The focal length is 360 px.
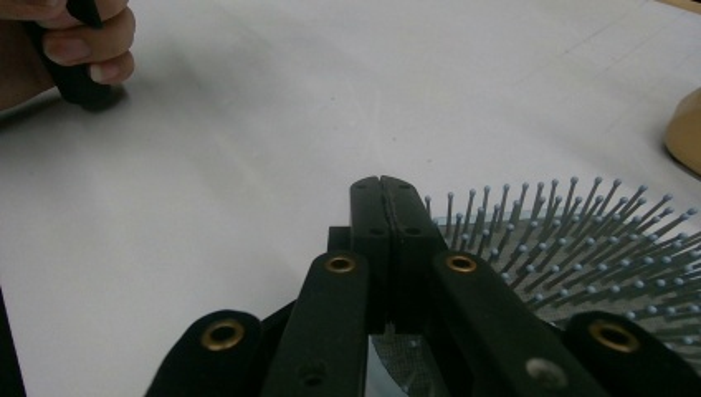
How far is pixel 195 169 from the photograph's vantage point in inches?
6.88

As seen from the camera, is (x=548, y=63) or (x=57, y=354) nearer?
(x=57, y=354)

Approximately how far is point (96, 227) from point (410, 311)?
0.466 feet

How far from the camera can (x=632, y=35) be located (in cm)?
28.2

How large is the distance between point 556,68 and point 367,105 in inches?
5.49

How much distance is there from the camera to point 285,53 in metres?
0.249

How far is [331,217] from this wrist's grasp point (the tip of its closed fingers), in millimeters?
49

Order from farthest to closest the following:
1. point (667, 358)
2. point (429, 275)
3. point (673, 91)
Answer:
point (673, 91)
point (429, 275)
point (667, 358)

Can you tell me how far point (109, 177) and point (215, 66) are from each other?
103 millimetres

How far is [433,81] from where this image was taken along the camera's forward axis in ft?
0.756

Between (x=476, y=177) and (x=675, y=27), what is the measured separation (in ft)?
0.877

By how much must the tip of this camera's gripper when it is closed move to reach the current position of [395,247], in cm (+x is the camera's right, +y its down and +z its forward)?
(0.1, 0.4, -3.3)

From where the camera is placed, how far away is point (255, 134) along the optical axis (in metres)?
0.193

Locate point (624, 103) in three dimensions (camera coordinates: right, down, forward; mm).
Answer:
(170, -59, 221)

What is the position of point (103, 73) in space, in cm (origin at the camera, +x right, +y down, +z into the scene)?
(-13.1, -6.6, 18.9)

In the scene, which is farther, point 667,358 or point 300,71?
point 300,71

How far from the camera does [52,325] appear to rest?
12.5 centimetres

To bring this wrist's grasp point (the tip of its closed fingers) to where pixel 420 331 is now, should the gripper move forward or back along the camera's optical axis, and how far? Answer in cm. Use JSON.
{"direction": "back", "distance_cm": 3.4}

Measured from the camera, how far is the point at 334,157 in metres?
0.183

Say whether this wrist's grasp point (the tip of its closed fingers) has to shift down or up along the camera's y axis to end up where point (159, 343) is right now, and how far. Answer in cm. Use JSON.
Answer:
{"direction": "down", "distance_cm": 4.3}

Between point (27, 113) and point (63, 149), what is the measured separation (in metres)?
0.046

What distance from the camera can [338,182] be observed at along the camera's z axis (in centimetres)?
17.2

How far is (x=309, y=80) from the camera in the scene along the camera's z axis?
228 millimetres

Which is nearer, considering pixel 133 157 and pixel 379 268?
pixel 379 268

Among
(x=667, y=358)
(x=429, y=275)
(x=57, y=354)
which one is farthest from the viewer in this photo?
(x=57, y=354)

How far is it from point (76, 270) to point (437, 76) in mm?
218

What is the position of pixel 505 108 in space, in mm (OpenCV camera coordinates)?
(93, -54, 214)
